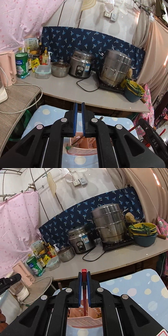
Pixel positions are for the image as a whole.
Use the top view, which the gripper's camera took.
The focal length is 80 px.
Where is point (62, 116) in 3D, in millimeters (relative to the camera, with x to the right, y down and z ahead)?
(-122, 193, 425)

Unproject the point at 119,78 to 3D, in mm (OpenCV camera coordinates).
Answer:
(321, -51, 678)

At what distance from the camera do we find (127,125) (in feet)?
1.486

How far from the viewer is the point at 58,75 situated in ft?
2.367

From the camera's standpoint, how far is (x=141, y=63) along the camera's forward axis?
86.6 cm

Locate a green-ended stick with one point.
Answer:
[67, 147]

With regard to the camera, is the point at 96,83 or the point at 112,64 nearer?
the point at 112,64

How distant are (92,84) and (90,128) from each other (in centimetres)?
70.9

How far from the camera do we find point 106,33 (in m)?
0.890

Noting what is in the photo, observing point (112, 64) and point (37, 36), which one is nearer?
point (112, 64)

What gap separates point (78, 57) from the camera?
2.317ft

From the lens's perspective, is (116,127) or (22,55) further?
(22,55)

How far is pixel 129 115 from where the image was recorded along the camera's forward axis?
81.9cm

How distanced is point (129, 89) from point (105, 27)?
836 millimetres

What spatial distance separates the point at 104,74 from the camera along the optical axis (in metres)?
0.721

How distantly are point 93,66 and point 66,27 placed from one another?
0.623 metres

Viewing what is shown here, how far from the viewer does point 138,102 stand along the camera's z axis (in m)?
0.697

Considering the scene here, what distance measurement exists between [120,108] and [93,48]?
0.734 m
